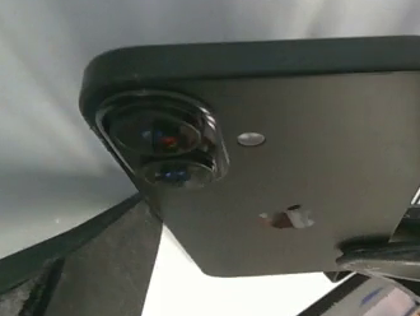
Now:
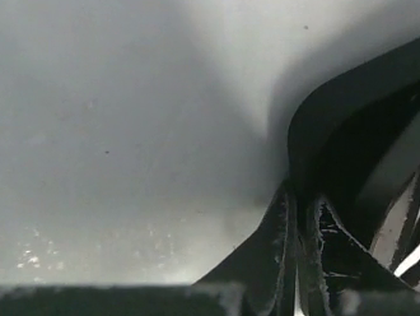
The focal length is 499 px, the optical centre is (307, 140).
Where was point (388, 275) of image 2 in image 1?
on the gripper
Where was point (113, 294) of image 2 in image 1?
on the gripper
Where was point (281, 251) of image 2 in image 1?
on the gripper
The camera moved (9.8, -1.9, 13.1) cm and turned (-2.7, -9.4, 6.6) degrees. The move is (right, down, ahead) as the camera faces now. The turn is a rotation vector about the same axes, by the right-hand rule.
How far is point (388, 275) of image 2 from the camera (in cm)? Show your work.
Same point in image 1: it moves with the camera, so can't triangulate
Depth by eye ~ 8.2 cm
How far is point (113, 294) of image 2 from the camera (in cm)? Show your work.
Same point in image 1: it moves with the camera, so can't triangulate
Depth by eye ~ 3.5 cm
